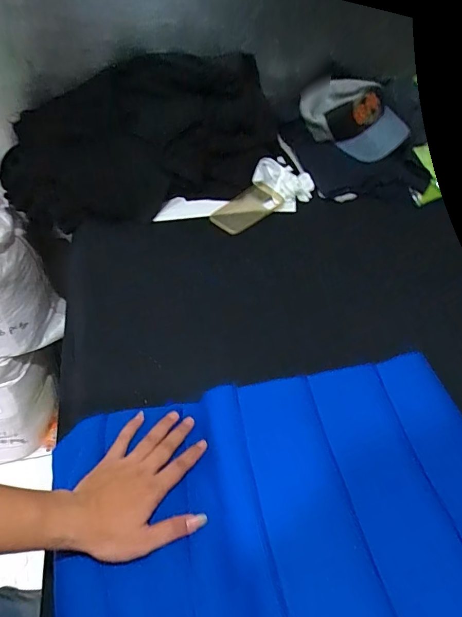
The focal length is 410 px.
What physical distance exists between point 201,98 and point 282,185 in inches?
9.54

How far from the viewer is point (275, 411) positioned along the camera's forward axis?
553 mm

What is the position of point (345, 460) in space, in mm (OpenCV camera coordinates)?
(151, 199, 543)

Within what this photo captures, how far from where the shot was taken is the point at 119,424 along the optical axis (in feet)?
1.747

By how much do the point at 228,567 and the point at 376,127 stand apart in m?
0.869

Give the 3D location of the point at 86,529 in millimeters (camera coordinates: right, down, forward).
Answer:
(-144, 220, 411)

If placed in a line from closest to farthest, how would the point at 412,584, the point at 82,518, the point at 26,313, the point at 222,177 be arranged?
the point at 82,518 → the point at 412,584 → the point at 222,177 → the point at 26,313

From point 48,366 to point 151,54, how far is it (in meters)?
0.876

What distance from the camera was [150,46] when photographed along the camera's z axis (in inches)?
34.15

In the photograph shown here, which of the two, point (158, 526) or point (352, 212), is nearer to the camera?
point (158, 526)

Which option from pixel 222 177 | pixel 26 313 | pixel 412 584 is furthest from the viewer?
pixel 26 313

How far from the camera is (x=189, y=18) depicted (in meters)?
0.856

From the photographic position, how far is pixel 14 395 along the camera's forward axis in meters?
1.131

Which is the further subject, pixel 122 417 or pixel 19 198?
pixel 19 198

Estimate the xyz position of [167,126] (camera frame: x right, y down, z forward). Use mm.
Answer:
(-134, -385, 873)

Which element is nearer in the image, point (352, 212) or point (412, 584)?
point (412, 584)

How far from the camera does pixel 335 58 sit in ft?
3.485

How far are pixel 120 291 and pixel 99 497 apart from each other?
483 millimetres

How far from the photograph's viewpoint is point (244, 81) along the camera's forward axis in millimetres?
900

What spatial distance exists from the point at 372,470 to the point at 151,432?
0.955 ft

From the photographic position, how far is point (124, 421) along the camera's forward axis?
21.02 inches

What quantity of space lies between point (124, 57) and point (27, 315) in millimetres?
641

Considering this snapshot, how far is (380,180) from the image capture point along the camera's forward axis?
0.924m
